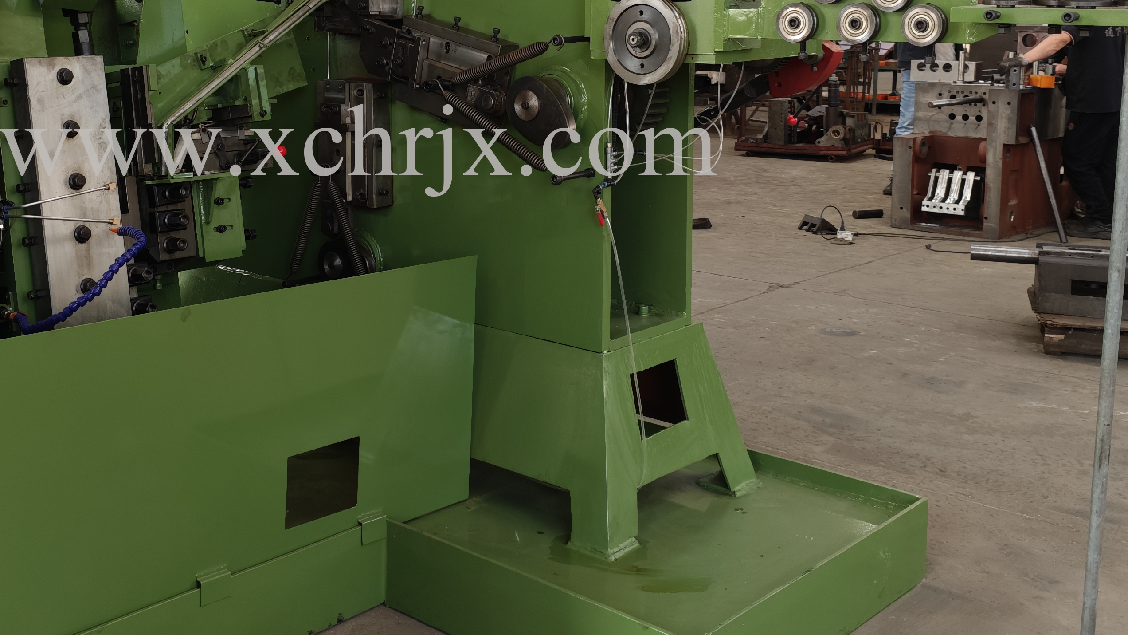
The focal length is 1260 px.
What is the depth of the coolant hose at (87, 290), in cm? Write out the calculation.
Opposite edges: (20, 332), (144, 233)
True span ≈ 27.9 cm
Span in pixels = √((144 - 20)² + (332 - 233)²) = 159 px
Depth = focal length × true span / span in pixels = 1260 × 27.9 / 159 = 221.1 cm
